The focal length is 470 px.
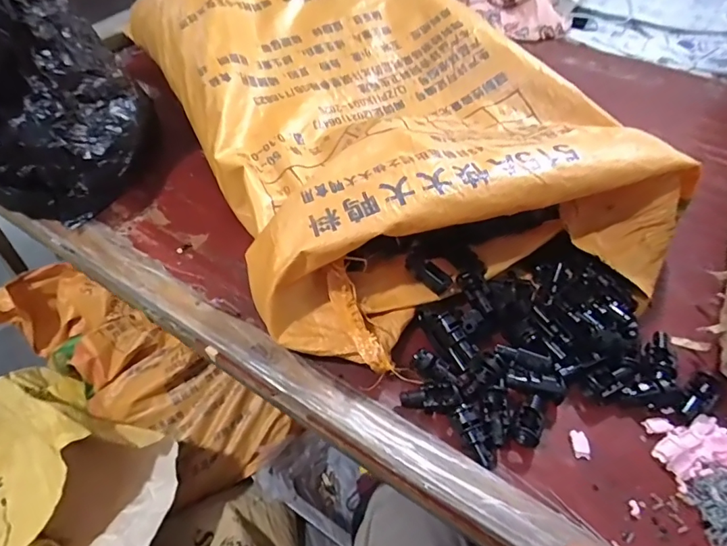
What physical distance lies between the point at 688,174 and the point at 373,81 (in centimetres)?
40.7

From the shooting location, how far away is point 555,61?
3.179 ft

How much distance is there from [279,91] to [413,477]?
514mm

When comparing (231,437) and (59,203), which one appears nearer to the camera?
(59,203)

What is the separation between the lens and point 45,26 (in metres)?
0.477

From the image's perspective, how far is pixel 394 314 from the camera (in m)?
0.506

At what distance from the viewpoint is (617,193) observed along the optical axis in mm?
553

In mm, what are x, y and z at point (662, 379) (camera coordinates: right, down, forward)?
(286, 102, 486)

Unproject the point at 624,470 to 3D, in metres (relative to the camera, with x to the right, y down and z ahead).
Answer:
(0.230, 0.174, 0.449)

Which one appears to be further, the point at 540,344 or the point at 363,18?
the point at 363,18

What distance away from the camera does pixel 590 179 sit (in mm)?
474

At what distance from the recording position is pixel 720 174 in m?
0.717

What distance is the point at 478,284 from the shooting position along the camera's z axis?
0.523 m

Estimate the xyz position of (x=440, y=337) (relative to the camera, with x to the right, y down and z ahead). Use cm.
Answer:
(7.7, 6.6, 49.8)

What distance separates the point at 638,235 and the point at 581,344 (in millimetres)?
149

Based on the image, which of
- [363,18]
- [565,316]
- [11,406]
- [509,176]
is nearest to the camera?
[509,176]

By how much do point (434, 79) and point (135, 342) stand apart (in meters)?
0.759

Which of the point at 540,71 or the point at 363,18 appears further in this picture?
the point at 363,18

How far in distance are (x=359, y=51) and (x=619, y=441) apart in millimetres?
592

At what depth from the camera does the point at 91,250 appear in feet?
1.771

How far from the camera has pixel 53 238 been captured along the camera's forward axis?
0.553 meters

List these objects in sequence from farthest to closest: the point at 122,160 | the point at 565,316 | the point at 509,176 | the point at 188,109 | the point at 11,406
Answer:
the point at 11,406 > the point at 188,109 > the point at 122,160 > the point at 565,316 > the point at 509,176

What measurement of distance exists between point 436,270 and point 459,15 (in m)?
0.412
